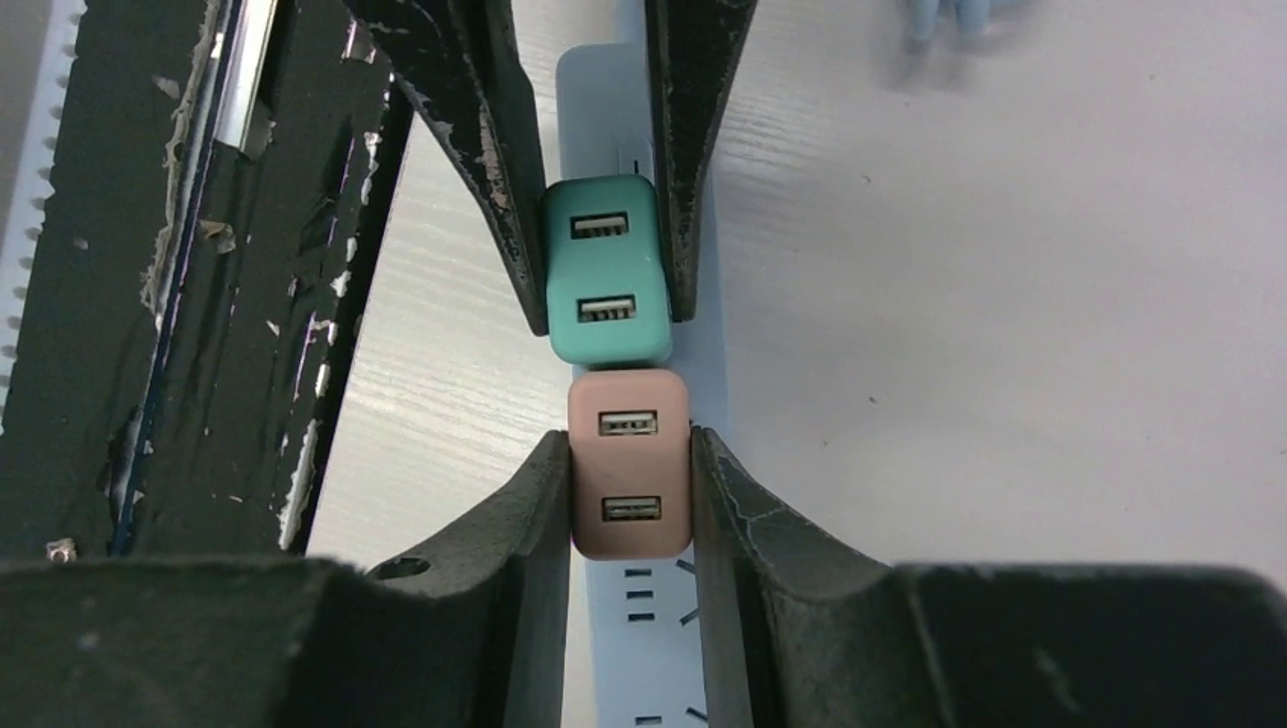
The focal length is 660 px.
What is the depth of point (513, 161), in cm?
12.0
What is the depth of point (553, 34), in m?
0.217
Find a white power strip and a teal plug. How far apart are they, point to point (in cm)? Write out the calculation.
White power strip: pixel (645, 640), depth ≈ 19.2 cm
Teal plug: pixel (604, 287), depth ≈ 13.9 cm
Gap in the image plane ≈ 9.8 cm
Depth gap = 19.2 - 13.9 = 5.3 cm
Total distance = sqrt(gap in the image plane^2 + depth gap^2) = sqrt(9.8^2 + 5.3^2) = 11.1 cm
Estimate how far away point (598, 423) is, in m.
0.135
